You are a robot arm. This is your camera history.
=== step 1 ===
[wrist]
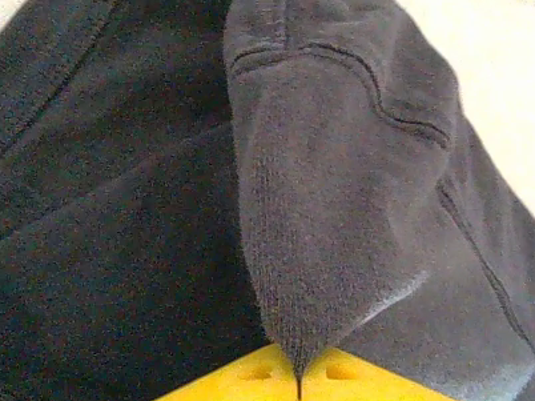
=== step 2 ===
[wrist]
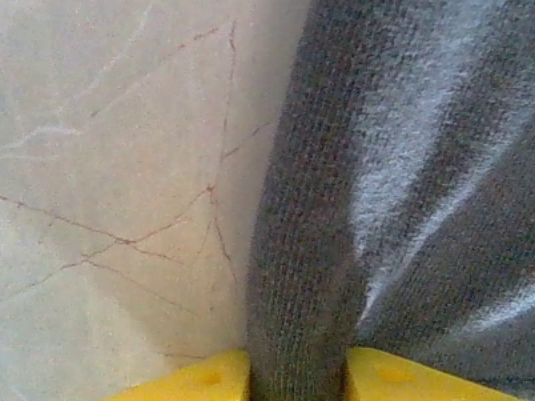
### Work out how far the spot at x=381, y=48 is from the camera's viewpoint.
Close to 6.4 centimeters.

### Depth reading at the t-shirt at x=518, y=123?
The t-shirt at x=518, y=123 sits about 7.6 centimeters away.

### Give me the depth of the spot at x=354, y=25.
Its depth is about 6.2 centimeters.

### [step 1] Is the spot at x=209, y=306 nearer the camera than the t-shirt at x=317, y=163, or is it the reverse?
Closer: the t-shirt at x=317, y=163

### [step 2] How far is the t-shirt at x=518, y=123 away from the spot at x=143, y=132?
About 5.4 centimeters apart.

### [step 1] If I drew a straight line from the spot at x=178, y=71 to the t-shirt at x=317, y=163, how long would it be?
Around 7.9 centimeters, point to point.

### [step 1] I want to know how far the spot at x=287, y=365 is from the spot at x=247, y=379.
It's about 0.7 centimeters.

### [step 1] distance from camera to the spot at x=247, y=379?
The camera is 7.8 centimeters from the spot at x=247, y=379.

